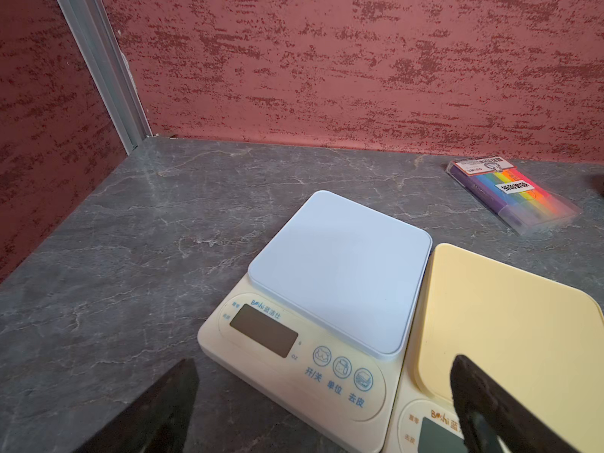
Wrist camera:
Depth estimate for pixel (472, 308), please. (Unit: inches)
Answer:
7.1 inches.
Is pixel (581, 434) at less than 3 inches from the camera? (Y/N)
Answer:
N.
In terms of depth, which comes first from the camera: pixel (175, 292) or pixel (342, 415)?
Answer:
Pixel (342, 415).
I'd like the distance from the camera to pixel (580, 341). (Unit: inches)
Answer:
6.4 inches.
Please estimate how far pixel (581, 434) lies from pixel (472, 308). (Unit: inches)
Answer:
3.0 inches.
I'd like to know the distance between pixel (342, 415) and pixel (580, 341). (Unit: inches)
Answer:
6.8 inches.
